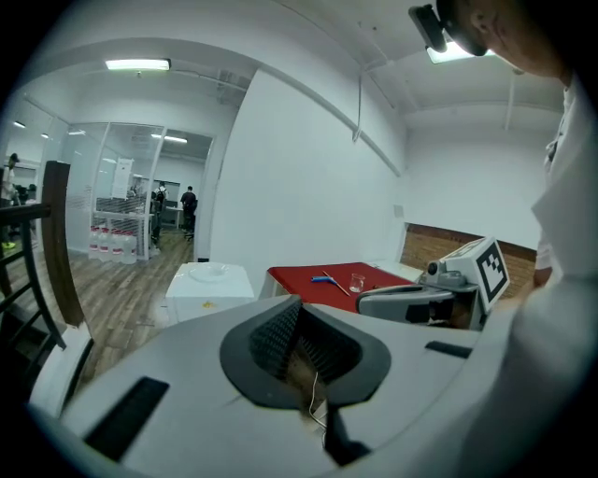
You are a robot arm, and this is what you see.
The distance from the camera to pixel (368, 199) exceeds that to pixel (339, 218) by 0.24 metres.
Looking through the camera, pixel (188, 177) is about 3.83 metres away.
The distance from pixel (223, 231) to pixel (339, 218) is 0.97 metres.
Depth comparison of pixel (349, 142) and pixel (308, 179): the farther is pixel (349, 142).
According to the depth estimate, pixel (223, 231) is 0.75 metres from the camera.
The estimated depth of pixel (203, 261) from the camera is 2.35 metres.
